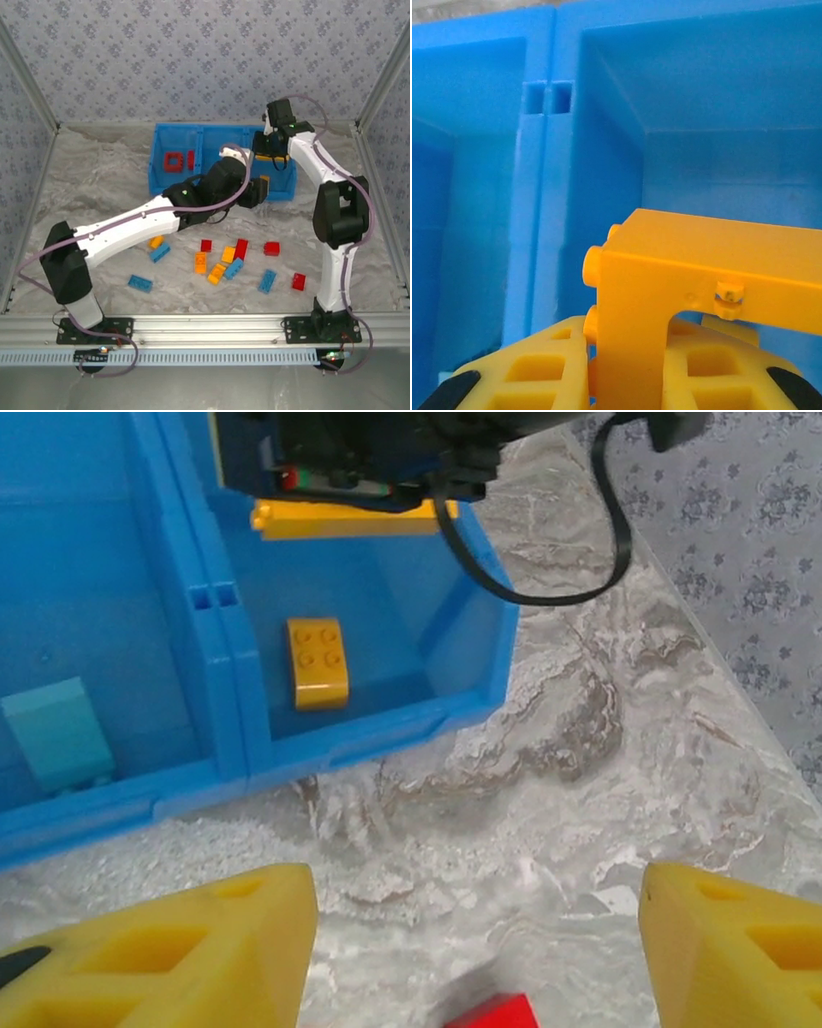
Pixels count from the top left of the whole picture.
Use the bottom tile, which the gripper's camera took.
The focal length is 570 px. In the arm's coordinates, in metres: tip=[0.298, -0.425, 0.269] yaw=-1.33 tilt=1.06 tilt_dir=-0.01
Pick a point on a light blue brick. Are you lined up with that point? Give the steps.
Light blue brick: pixel (57, 737)
Where the gripper would land if lowered straight down: (287, 987)
Error right in the image: about -0.127 m
Error up in the image: about 0.097 m
Image right, in the arm's axes = (cos(yaw), sin(yaw)) = (cos(-1.33), sin(-1.33)) = (0.238, -0.971)
Image up, in the arm's axes = (-sin(yaw), cos(yaw)) = (0.971, 0.238)
Move = error right * image right + error up * image up = -0.127 * (0.238, -0.971) + 0.097 * (0.971, 0.238) = (0.064, 0.146) m
Goal = tip + move = (0.298, -0.425) + (0.064, 0.146) = (0.362, -0.279) m
Distance to move = sqrt(0.064^2 + 0.146^2) = 0.159 m
Lined up (within 0.02 m)? 0.159 >= 0.02, so no
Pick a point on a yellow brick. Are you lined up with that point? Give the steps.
Yellow brick: pixel (318, 663)
Where the gripper would land if lowered straight down: (287, 987)
Error right in the image: about -0.014 m (as if seen from straight overhead; perspective puts the point's pixel right of the landing spot)
Error up in the image: about 0.175 m
Image right, in the arm's axes = (cos(yaw), sin(yaw)) = (cos(-1.33), sin(-1.33)) = (0.238, -0.971)
Image up, in the arm's axes = (-sin(yaw), cos(yaw)) = (0.971, 0.238)
Move = error right * image right + error up * image up = -0.014 * (0.238, -0.971) + 0.175 * (0.971, 0.238) = (0.167, 0.055) m
Goal = tip + move = (0.298, -0.425) + (0.167, 0.055) = (0.465, -0.370) m
Distance to move = sqrt(0.167^2 + 0.055^2) = 0.176 m
Lined up (within 0.02 m)? 0.176 >= 0.02, so no
